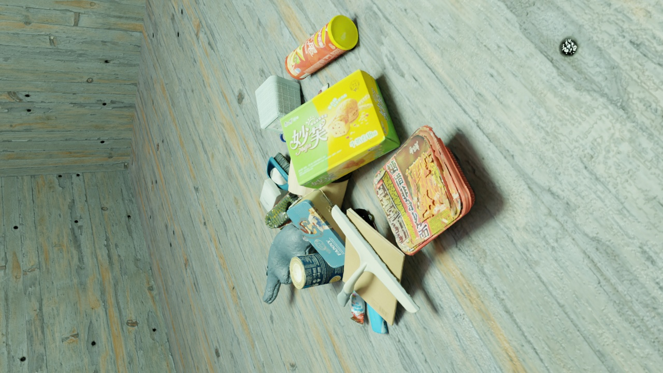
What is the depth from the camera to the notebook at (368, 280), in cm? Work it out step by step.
Edges: (348, 209), (391, 324)
Actual size parallel to the image plane ≈ 23.9 cm
Size in the image = √((391 - 348)² + (324 - 209)²) = 123 px
Focal length ≈ 480 px
Depth = focal length · actual size / size in the image = 480 · 23.9 / 123 = 93.3 cm
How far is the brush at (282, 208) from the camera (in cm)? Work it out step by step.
Edges: (268, 227), (298, 197)
Actual size parallel to the image plane ≈ 11.0 cm
Size in the image = √((298 - 268)² + (227 - 197)²) = 42 px
Depth = focal length · actual size / size in the image = 480 · 11.0 / 42 = 125.7 cm
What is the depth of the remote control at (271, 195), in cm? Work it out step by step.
Edges: (268, 178), (267, 211)
Actual size parallel to the image plane ≈ 8.9 cm
Size in the image = √((268 - 267)² + (211 - 178)²) = 33 px
Depth = focal length · actual size / size in the image = 480 · 8.9 / 33 = 129.5 cm
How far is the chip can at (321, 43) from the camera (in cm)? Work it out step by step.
Edges: (291, 76), (355, 23)
Actual size parallel to the image plane ≈ 18.4 cm
Size in the image = √((355 - 291)² + (76 - 23)²) = 83 px
Depth = focal length · actual size / size in the image = 480 · 18.4 / 83 = 106.4 cm
